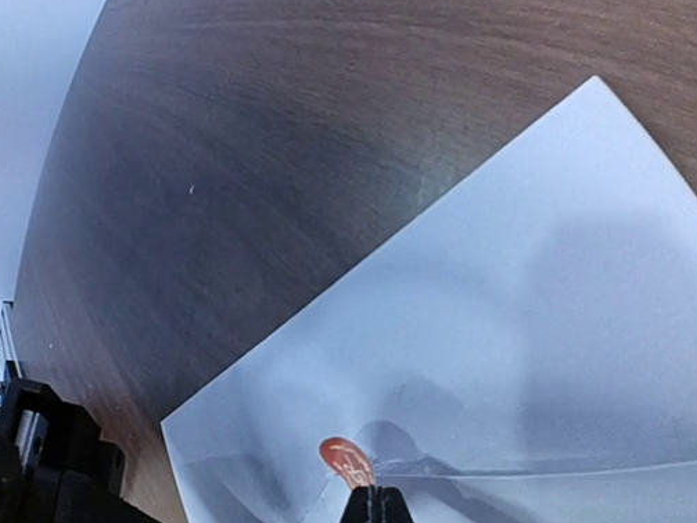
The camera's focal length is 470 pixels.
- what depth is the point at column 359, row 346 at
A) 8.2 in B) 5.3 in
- B) 5.3 in
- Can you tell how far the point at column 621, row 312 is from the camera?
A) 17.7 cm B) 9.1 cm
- B) 9.1 cm
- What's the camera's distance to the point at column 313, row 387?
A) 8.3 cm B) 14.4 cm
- B) 14.4 cm
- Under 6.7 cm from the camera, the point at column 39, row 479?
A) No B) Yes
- A) No
